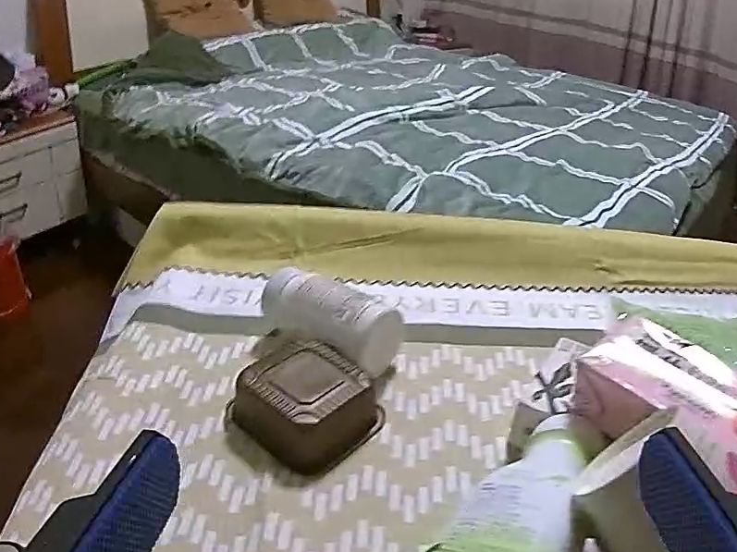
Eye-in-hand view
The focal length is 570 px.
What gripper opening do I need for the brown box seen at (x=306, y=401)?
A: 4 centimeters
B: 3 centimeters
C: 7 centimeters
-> C
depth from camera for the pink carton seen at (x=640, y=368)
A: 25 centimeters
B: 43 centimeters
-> A
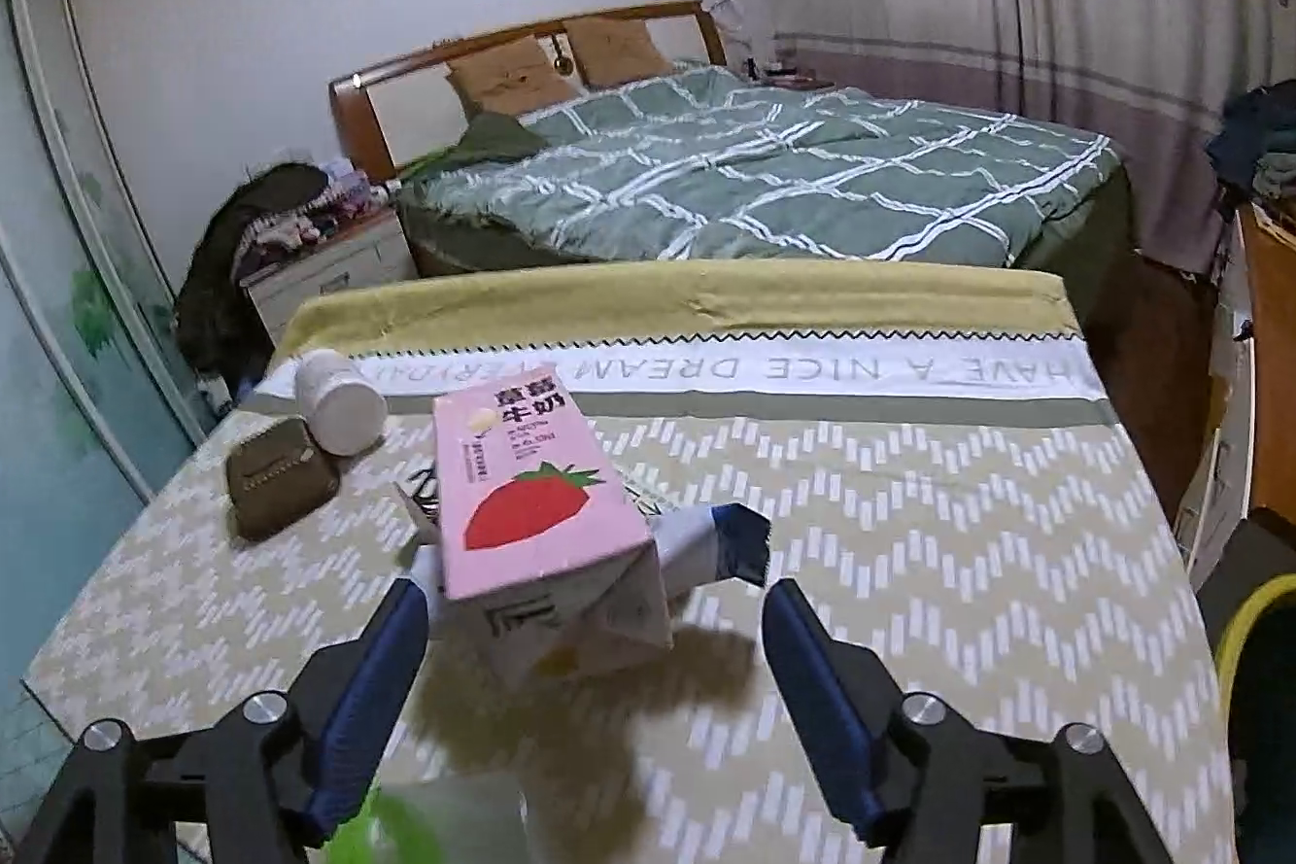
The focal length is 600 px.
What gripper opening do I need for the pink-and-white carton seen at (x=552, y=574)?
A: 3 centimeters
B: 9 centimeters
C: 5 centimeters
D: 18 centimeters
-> C
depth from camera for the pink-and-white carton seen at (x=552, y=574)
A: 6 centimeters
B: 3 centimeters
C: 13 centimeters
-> C
